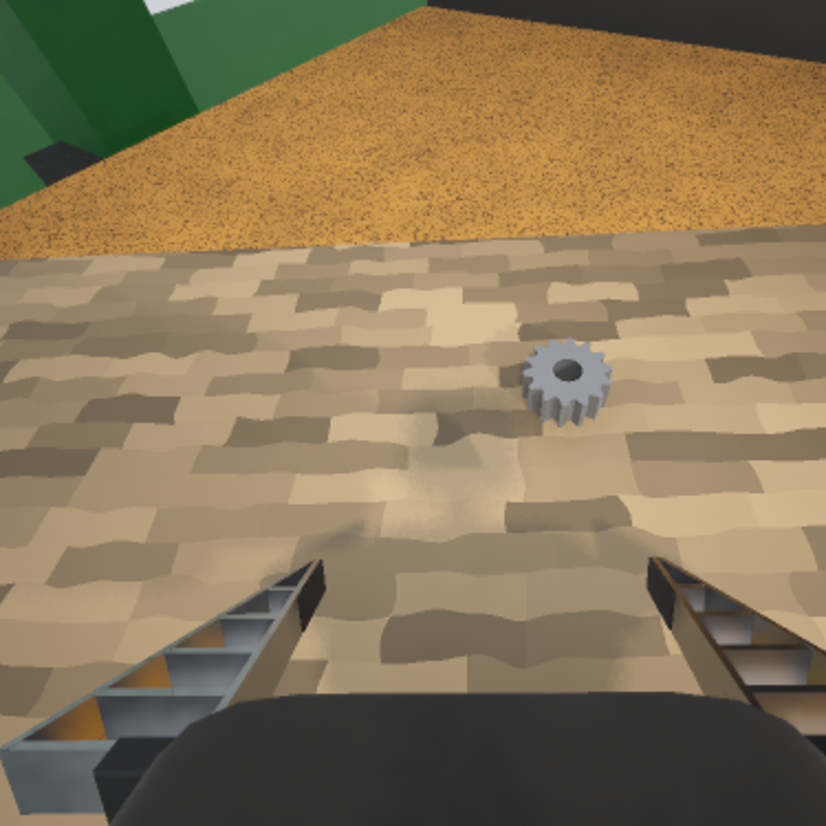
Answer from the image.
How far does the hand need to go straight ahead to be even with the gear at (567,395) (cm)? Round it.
8 cm
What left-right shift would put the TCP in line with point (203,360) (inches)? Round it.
6 in left
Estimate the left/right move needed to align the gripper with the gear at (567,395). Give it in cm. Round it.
4 cm right
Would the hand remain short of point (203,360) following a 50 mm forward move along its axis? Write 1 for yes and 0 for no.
1
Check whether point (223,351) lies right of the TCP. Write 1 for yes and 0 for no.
0
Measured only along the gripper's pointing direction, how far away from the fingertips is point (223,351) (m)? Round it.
0.14 m
